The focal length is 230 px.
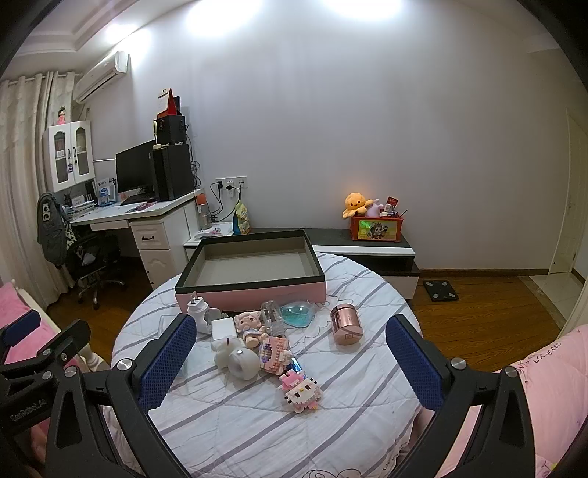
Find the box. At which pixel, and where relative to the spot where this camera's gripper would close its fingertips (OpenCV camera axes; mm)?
(250,285), offset (-69, 21, 260)

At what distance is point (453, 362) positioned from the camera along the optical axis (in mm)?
62

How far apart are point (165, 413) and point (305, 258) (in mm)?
462

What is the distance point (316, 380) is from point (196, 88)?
1861 millimetres

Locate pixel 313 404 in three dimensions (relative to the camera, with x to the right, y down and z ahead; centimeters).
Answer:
(2.8, 18.2, 22.7)

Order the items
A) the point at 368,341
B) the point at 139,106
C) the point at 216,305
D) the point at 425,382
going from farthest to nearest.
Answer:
the point at 139,106 > the point at 216,305 > the point at 368,341 > the point at 425,382

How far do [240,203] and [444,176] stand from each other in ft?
4.925

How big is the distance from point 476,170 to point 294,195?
1.459 metres

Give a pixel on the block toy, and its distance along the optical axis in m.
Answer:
(300,391), 0.231 m

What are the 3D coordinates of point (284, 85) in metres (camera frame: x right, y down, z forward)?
(-0.035, -1.109, 1.209)

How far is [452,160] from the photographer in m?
1.230

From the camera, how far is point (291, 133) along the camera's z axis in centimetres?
136.0

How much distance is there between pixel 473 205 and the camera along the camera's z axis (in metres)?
1.325

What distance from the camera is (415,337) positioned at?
0.270 ft

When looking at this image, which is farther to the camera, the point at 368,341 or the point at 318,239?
the point at 318,239

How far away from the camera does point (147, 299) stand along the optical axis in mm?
436

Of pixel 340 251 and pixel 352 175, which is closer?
pixel 340 251

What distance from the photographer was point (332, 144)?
1.355 m

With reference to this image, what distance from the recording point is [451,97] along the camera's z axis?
1018mm
